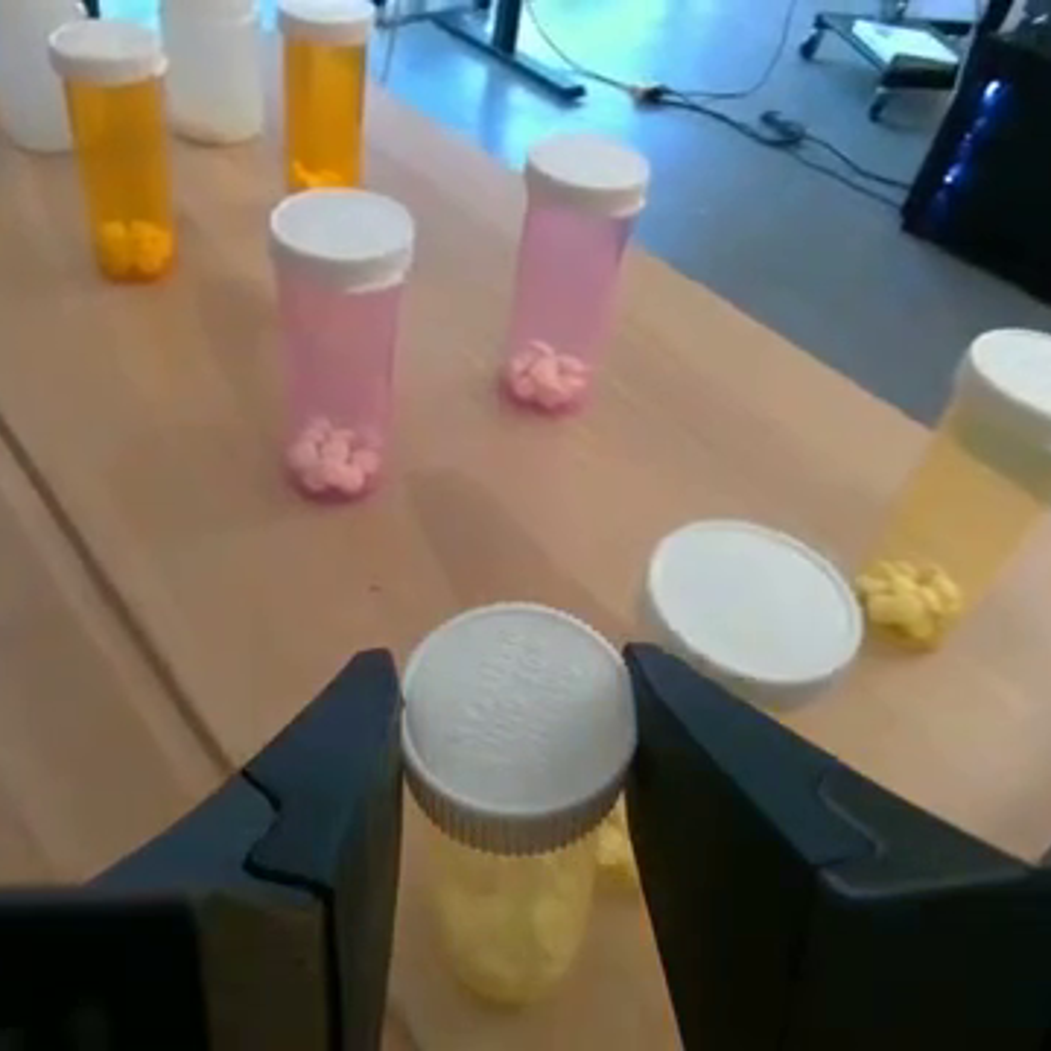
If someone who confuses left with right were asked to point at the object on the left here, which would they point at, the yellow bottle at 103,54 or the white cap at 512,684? the white cap
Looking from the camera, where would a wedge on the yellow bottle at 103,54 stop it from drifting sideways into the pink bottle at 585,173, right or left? right
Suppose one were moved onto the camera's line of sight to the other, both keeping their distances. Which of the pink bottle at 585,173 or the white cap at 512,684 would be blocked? the pink bottle
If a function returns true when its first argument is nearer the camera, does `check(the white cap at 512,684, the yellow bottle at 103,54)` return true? yes
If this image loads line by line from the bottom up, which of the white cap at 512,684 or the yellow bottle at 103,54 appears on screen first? the white cap
